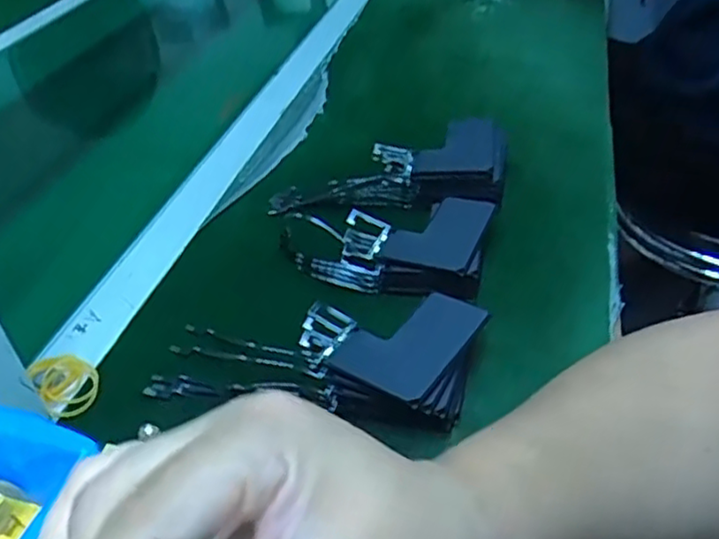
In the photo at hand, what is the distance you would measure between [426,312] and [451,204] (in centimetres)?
11.2

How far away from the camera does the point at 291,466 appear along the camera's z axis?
162 mm

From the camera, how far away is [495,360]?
0.380m

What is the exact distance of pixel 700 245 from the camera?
882 millimetres

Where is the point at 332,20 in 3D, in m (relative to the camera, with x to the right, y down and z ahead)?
(-0.033, -0.302, 0.824)

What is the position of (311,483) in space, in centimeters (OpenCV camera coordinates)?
(-1.2, 5.1, 16.2)

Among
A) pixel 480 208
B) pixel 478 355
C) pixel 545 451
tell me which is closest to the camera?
pixel 545 451

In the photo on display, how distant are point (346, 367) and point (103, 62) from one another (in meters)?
1.630

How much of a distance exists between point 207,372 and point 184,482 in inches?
9.65

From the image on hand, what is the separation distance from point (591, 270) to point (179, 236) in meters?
0.293

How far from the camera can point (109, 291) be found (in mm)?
461

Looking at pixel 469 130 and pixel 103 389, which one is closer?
pixel 103 389

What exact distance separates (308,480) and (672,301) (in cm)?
115.0

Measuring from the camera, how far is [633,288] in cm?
113.1

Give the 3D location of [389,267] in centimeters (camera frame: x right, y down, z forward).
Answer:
(1.9, -0.1, 42.6)

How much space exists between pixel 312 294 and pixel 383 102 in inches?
14.63

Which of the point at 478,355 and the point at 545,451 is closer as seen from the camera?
the point at 545,451

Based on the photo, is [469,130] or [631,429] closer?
[631,429]

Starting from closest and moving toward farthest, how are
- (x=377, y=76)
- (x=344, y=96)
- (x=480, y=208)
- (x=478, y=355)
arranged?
(x=478, y=355) < (x=480, y=208) < (x=344, y=96) < (x=377, y=76)

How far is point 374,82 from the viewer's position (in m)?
0.767

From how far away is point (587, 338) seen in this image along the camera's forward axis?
0.396m

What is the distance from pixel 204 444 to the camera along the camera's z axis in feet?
0.517

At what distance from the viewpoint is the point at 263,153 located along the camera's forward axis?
1.968 ft
